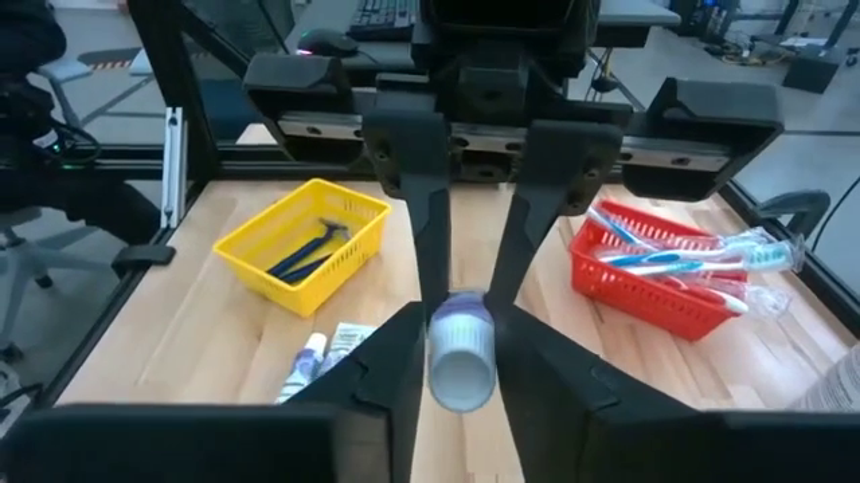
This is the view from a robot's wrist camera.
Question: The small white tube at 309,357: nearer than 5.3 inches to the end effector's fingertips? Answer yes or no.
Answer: no

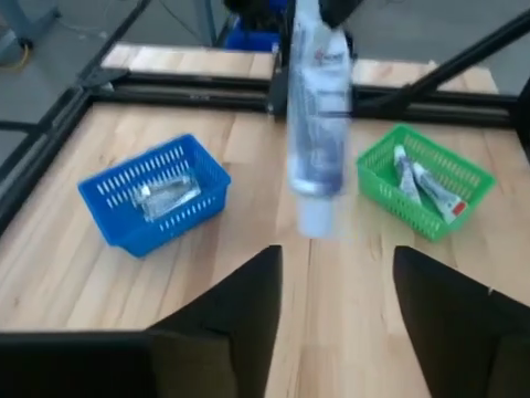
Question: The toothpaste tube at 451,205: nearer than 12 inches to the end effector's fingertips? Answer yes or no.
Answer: no

